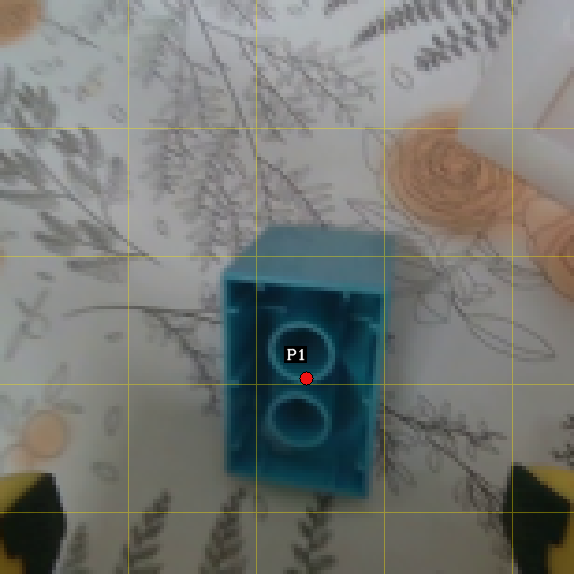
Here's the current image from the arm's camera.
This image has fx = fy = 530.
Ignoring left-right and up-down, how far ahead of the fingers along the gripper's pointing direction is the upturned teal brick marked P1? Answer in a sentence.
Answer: I'd say 1.8 cm.
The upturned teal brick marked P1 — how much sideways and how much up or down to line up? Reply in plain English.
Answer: Needs 0.5 cm right and 1.2 cm up to point at the upturned teal brick marked P1.
